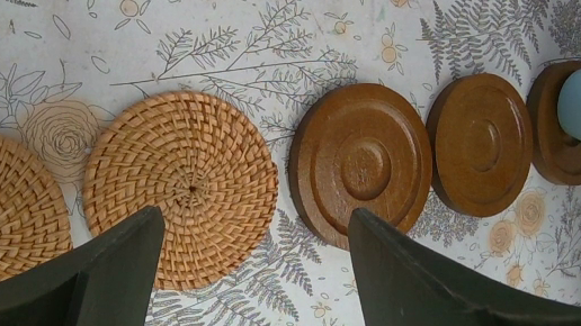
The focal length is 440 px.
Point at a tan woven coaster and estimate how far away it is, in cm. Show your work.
Position in the image: (184, 152)
Opposite edges: (111, 126), (253, 245)
Size in pixels = sqrt((253 - 111)^2 + (245 - 126)^2) = 185 px
Physical size: about 10.2 cm
Depth = focal length * physical size / size in pixels = 440 * 10.2 / 185 = 24.3 cm
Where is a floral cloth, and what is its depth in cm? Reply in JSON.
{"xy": [61, 3], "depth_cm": 21.1}
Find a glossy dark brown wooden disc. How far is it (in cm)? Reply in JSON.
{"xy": [360, 154], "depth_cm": 28.4}
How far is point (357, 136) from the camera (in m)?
0.280
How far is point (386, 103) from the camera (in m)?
0.287
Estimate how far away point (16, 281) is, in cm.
8.5
